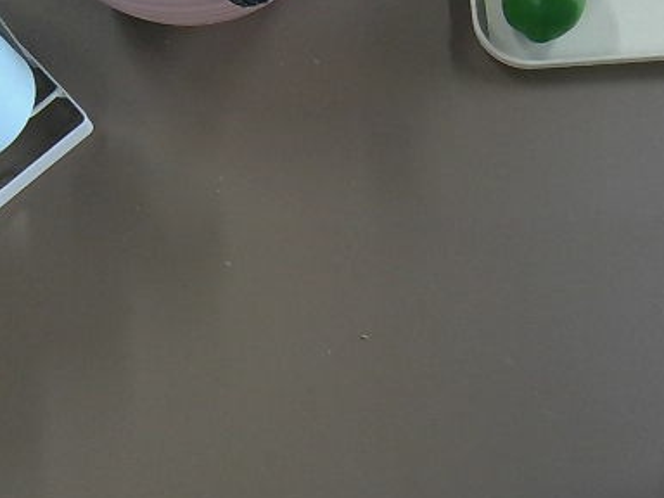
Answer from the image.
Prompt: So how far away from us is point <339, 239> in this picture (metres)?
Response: The depth is 0.475 metres.

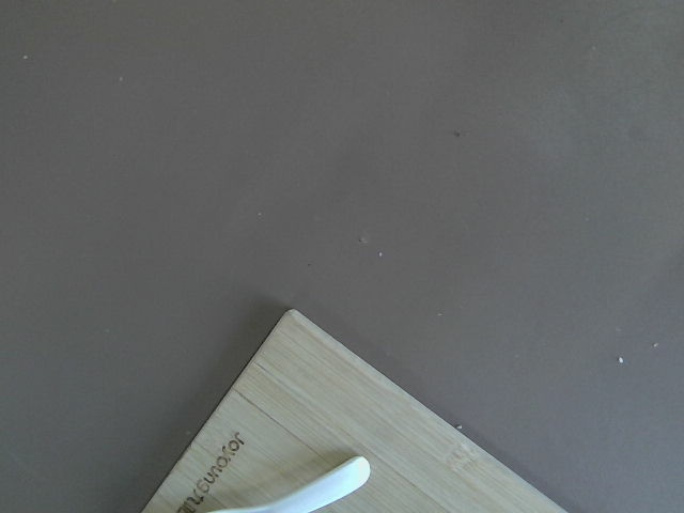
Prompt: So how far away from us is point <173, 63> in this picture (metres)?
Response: The depth is 0.348 metres.

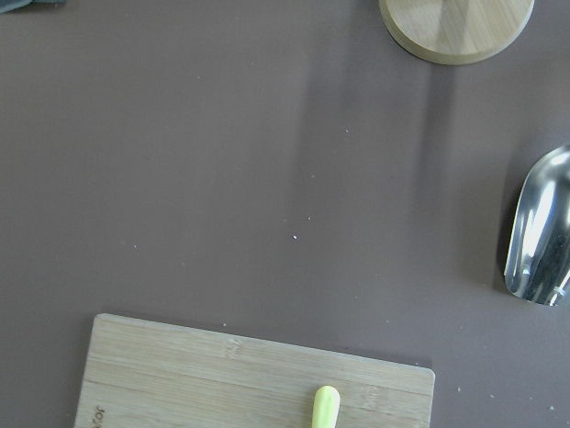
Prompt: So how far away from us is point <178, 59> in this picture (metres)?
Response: The depth is 0.462 metres.

